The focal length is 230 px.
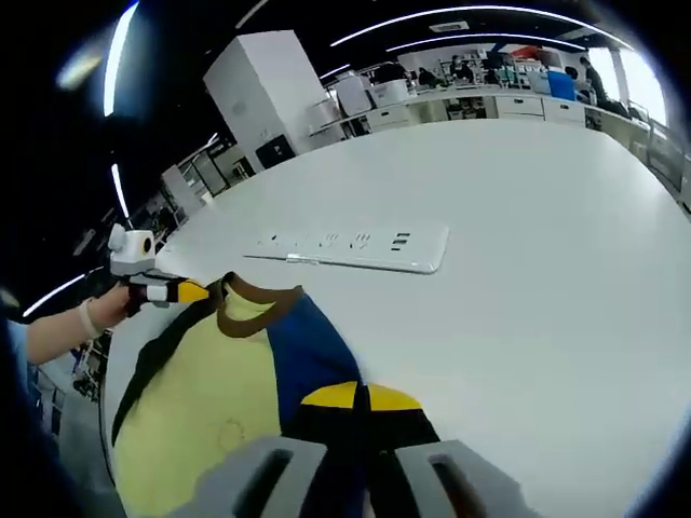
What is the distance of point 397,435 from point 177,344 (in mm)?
306

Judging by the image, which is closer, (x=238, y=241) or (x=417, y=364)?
(x=417, y=364)

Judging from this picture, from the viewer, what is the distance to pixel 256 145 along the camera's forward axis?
2328 millimetres

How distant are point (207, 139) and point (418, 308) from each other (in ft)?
22.274

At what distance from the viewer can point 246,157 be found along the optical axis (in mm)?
2541

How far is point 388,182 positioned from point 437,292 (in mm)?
222

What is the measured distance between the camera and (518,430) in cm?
7.4

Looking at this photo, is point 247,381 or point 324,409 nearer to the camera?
point 324,409

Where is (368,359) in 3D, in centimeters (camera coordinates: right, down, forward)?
(0.7, 5.4, 14.0)

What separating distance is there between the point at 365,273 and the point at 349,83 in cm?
219.8

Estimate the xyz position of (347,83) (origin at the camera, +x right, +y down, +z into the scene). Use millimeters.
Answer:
(-99, -1761, 1528)

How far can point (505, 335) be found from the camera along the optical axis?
0.114 meters

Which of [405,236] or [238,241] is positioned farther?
[238,241]

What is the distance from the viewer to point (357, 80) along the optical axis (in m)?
1.483

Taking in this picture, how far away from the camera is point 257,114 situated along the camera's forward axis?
197.8cm

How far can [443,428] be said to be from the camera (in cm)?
9.3

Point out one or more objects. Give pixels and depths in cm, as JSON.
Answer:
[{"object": "garment", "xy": [205, 399], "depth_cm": 15.2}, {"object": "table", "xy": [540, 216], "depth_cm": 16.3}, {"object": "collar", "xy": [254, 294], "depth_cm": 23.1}, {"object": "long white power strip", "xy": [356, 248], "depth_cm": 22.8}]

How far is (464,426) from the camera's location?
0.089 m
